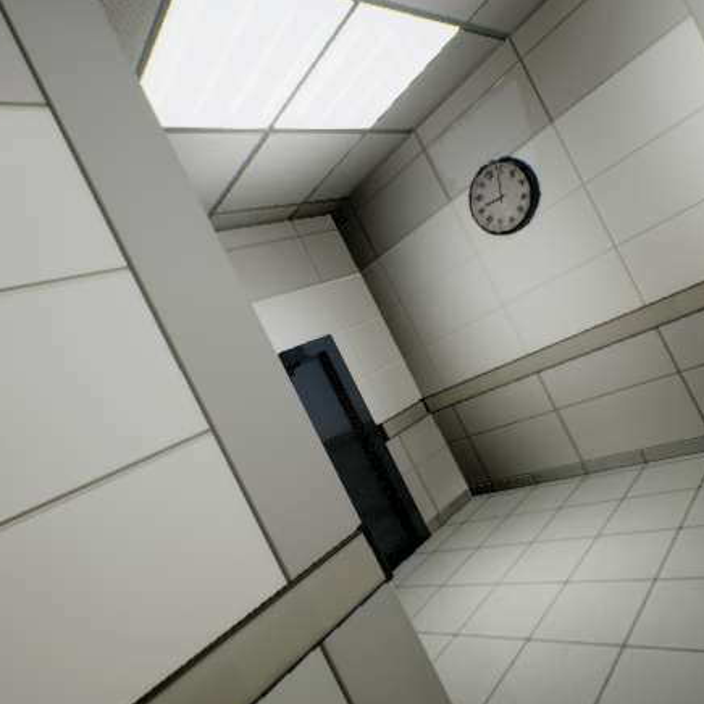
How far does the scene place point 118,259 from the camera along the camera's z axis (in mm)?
1444

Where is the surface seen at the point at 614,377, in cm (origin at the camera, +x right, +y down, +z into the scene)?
(203, 21, 396)

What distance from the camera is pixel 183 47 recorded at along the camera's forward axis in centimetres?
248

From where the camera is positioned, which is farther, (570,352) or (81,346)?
(570,352)

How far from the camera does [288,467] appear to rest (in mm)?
1484

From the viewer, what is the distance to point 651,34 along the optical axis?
10.7ft

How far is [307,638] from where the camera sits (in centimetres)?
131

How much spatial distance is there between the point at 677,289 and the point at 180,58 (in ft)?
10.9

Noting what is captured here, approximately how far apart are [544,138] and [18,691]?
4.17 m

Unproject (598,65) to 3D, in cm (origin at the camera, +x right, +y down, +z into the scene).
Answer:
(162, -187, 350)

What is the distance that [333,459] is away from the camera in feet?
14.9

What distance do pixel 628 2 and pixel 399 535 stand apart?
428 cm

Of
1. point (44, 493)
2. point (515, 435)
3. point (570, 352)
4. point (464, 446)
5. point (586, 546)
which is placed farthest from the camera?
point (464, 446)

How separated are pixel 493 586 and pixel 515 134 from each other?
325 centimetres

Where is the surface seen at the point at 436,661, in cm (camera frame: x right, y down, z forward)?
(47, 171, 273)

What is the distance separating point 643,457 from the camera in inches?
156

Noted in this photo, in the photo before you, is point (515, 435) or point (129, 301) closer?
point (129, 301)

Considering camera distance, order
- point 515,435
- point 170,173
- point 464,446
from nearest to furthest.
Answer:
1. point 170,173
2. point 515,435
3. point 464,446

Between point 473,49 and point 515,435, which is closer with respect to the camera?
point 473,49

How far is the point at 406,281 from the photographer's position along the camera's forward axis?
5.08 metres

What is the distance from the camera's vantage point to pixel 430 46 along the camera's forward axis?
345 centimetres

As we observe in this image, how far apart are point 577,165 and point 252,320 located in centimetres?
313

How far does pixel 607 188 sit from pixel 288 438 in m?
3.22
